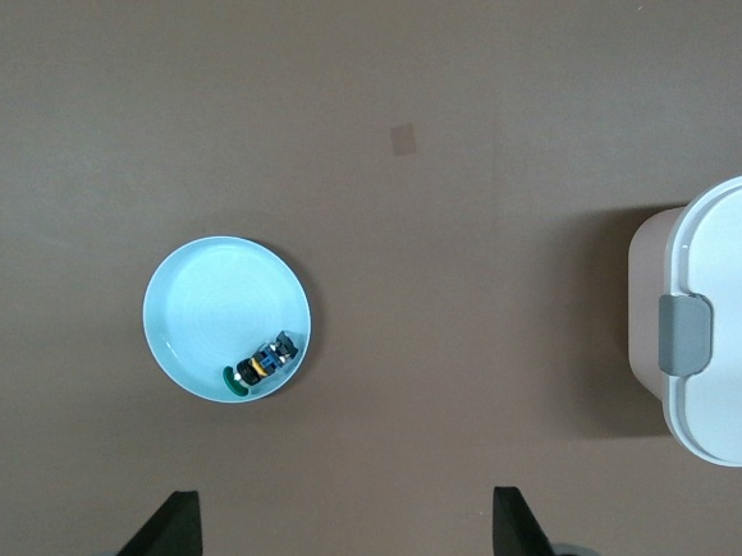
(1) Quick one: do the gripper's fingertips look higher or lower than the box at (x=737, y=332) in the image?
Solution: Lower.
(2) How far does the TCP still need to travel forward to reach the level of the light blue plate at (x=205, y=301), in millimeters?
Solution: Around 392 mm.
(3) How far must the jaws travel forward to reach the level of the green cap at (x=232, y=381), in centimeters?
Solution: Around 36.7 cm.
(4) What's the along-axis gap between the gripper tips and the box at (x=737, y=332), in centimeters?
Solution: Around 22.0 cm.
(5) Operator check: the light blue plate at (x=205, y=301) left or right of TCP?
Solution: Left.
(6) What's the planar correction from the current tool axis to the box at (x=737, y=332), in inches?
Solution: Right by 11.2 in, then up by 1.1 in.
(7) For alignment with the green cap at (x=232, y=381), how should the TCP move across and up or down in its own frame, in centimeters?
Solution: Left by 15.1 cm, then down by 4.5 cm.
